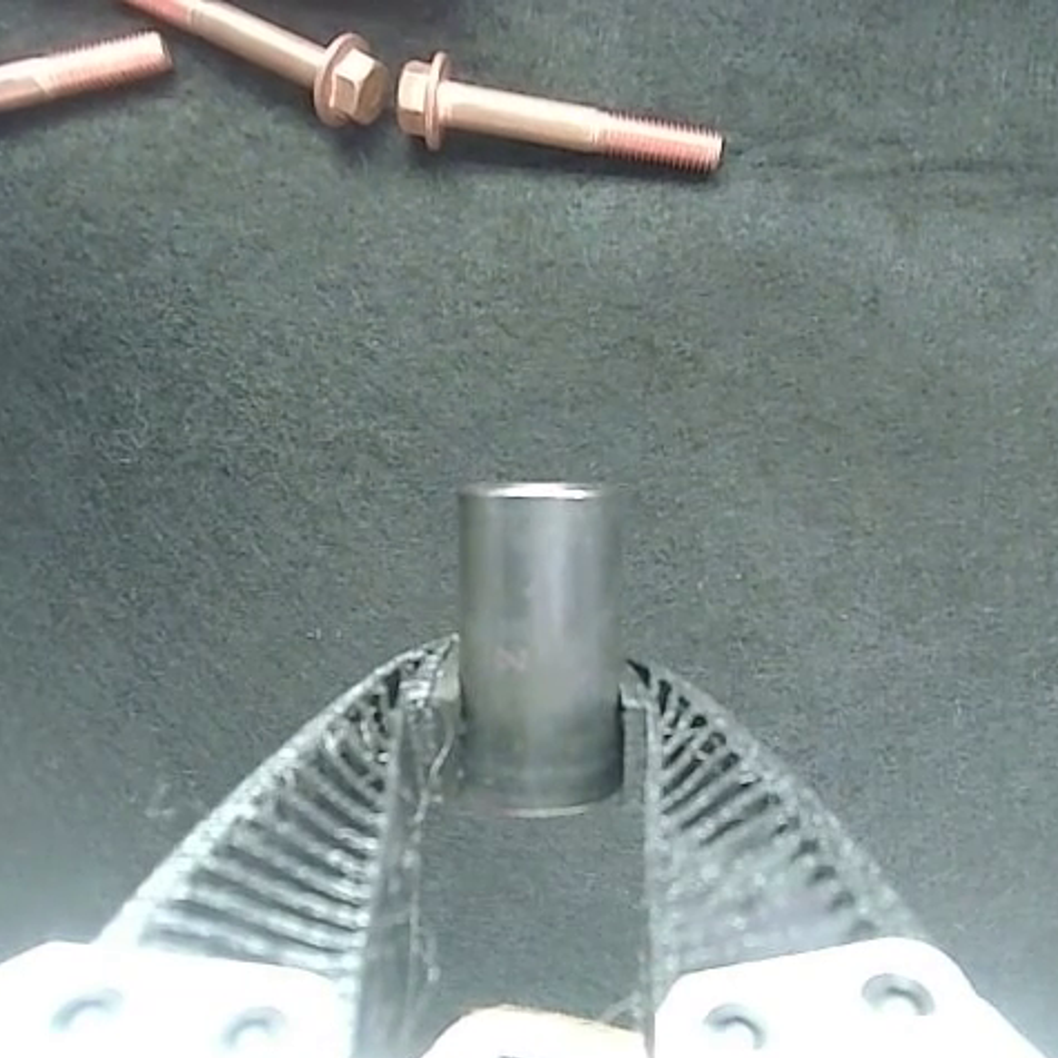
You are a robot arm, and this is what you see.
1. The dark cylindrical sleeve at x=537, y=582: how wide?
Probably around 18 mm.
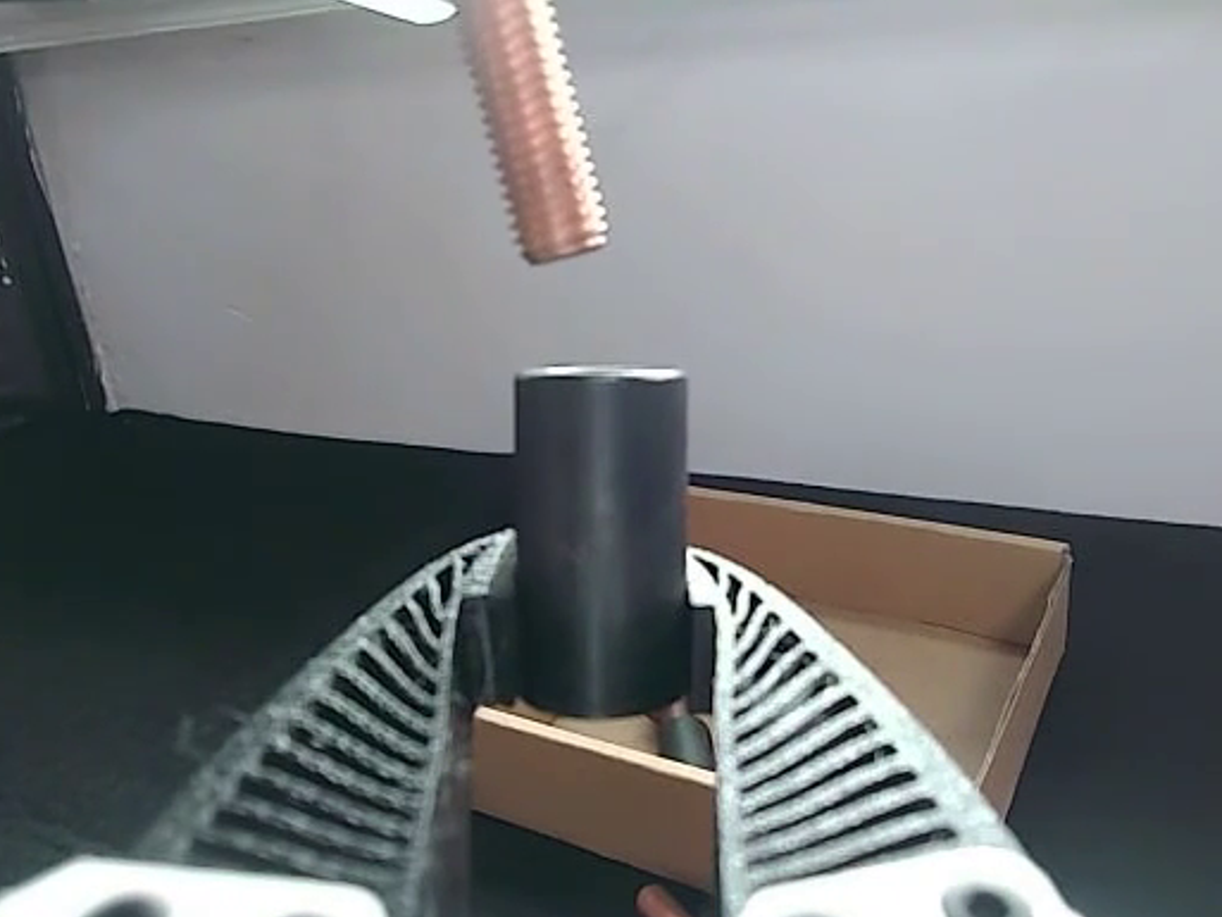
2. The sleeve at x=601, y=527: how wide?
Probably around 19 mm.
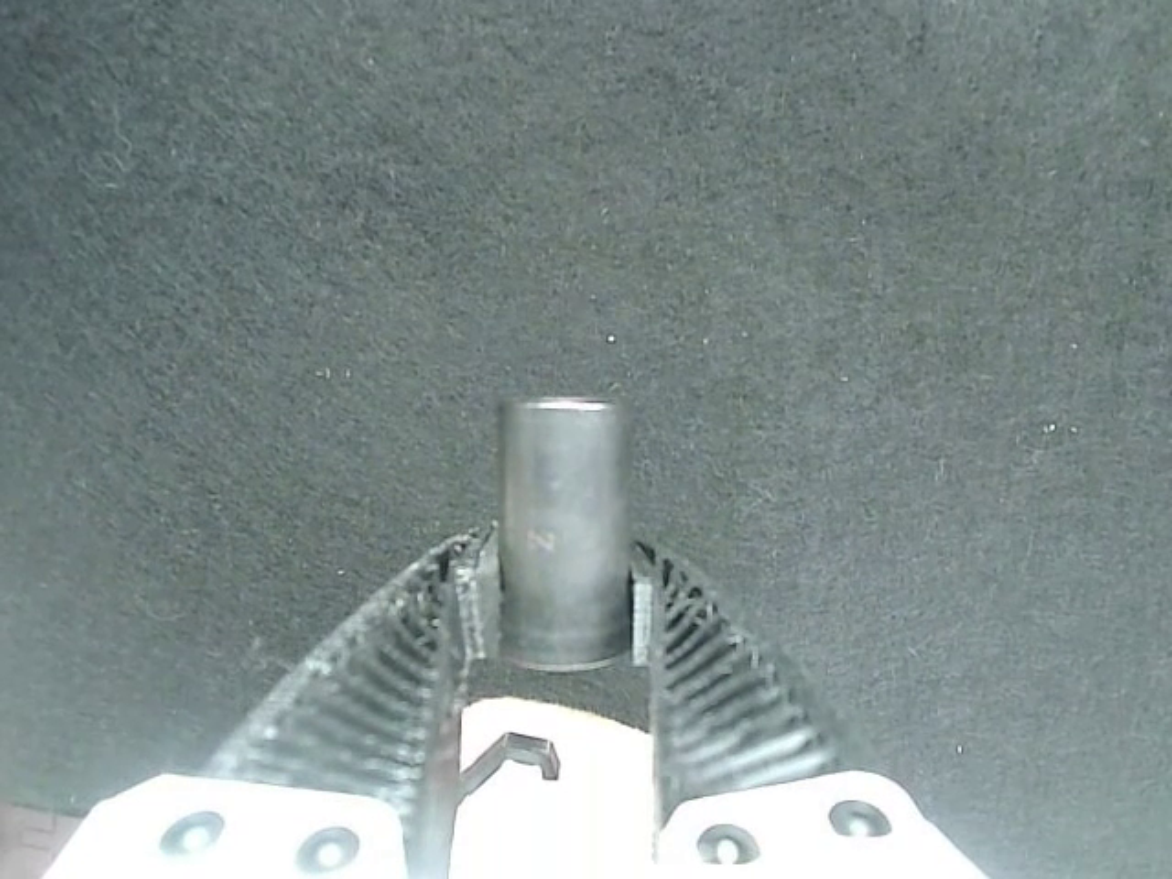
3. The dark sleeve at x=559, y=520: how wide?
Probably around 18 mm.
